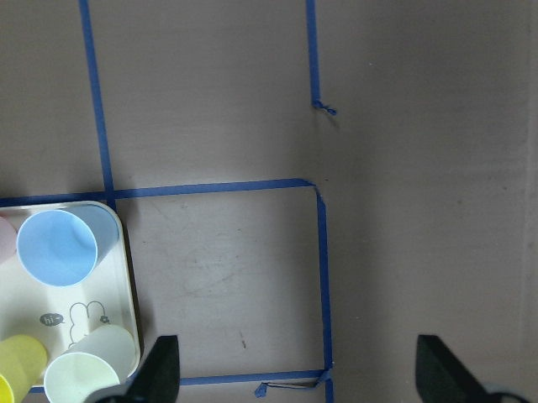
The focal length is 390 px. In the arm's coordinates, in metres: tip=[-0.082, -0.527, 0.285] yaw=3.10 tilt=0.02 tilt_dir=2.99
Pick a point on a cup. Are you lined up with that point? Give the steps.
Cup: at (62, 243)
Where the gripper would land: (279, 223)
Offset right in the picture ≈ -0.240 m
Offset up in the picture ≈ -0.013 m
Picture right, in the arm's axes = (cos(yaw), sin(yaw)) = (cos(3.10), sin(3.10)) = (-0.999, 0.042)
Picture up, in the arm's axes = (-sin(yaw), cos(yaw)) = (-0.042, -0.999)
Move = offset right × picture right + offset up × picture up = -0.240 × (-0.999, 0.042) + (-0.013) × (-0.042, -0.999) = (0.240, 0.003) m
New position = tip + move = (-0.082, -0.527) + (0.240, 0.003) = (0.158, -0.524) m
Length of the move = √(0.240² + 0.003²) = 0.240 m
Lined up (within 0.02 m)? 0.240 ≥ 0.02, so no
